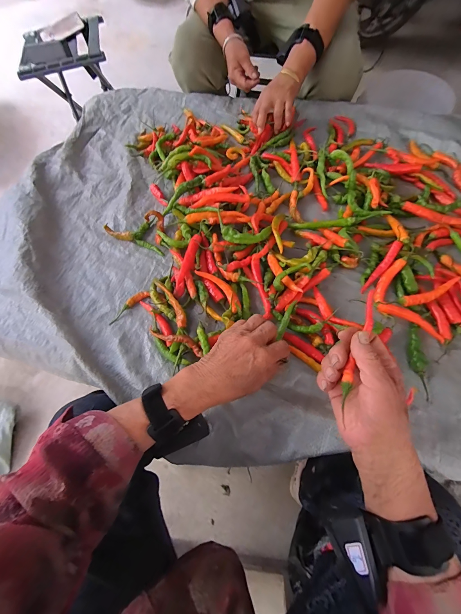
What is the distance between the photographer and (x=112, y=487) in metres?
0.266

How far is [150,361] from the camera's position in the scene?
0.397 m

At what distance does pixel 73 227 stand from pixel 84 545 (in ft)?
1.675

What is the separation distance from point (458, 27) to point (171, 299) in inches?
76.40

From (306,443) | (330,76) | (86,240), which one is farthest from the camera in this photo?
(330,76)

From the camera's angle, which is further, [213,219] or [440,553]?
[213,219]

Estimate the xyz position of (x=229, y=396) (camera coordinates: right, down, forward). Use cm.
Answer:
(-0.2, 10.3, 30.7)

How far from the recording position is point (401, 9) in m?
1.226

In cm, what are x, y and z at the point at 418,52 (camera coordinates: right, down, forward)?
(98.3, -133.4, 140.8)

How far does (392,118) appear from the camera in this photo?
66.7cm

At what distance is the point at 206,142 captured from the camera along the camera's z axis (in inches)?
23.84

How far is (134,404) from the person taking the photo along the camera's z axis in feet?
0.986

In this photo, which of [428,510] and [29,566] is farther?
[428,510]

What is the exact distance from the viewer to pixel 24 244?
1.536ft

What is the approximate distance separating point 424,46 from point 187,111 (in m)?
1.530

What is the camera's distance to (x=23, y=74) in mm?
876

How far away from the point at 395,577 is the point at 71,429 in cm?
32.5

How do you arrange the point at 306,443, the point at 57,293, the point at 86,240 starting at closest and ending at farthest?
the point at 306,443, the point at 57,293, the point at 86,240

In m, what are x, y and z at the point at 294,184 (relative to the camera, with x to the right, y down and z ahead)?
(0.129, -0.249, 0.544)

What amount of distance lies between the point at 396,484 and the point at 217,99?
91.1cm

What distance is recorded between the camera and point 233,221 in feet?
1.600

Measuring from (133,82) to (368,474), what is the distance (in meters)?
1.936
